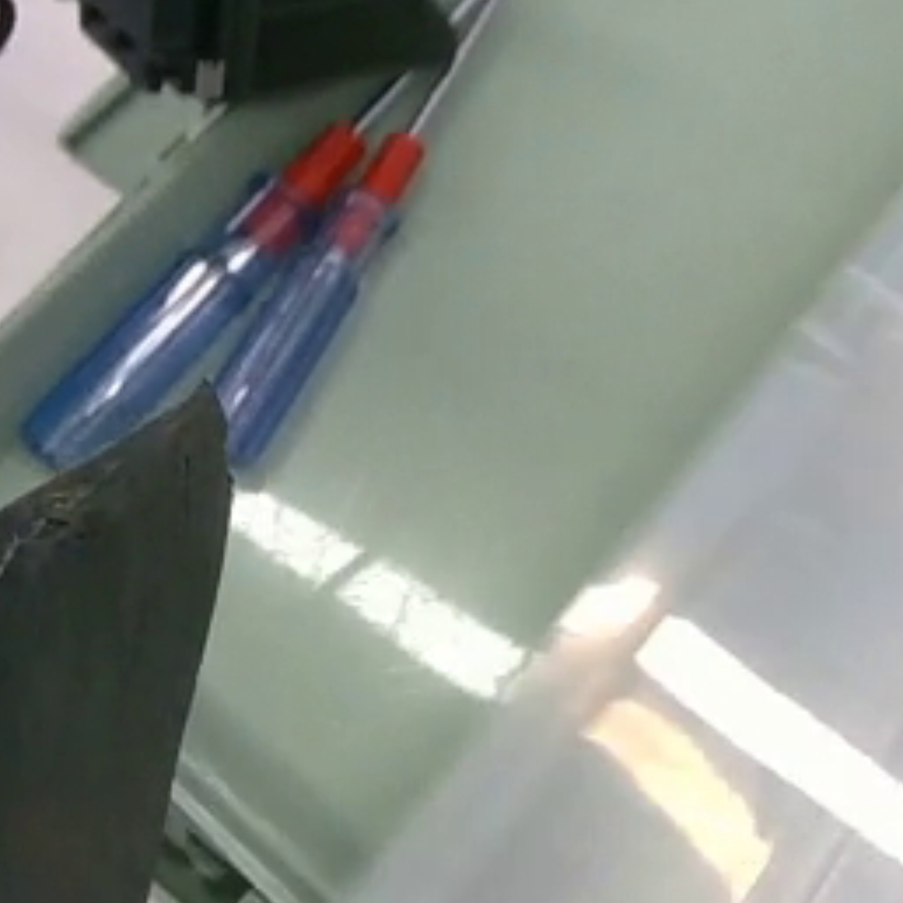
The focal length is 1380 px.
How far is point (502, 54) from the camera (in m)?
0.408
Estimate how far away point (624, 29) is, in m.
0.412
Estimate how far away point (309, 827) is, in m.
0.313
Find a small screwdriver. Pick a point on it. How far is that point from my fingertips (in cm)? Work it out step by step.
Where the fingertips would meet: pixel (572, 434), depth: about 14.9 cm
Small screwdriver: pixel (148, 351), depth: about 35.1 cm
Ahead = object depth - fingertip depth = 35.1 - 14.9 = 20.2 cm
Right of the fingertips: about -11.7 cm
Down from the fingertips: about 0.6 cm
Total distance = sqrt(ahead^2 + right^2 + down^2) = sqrt(20.2^2 + (-11.7)^2 + 0.6^2) = 23.4 cm
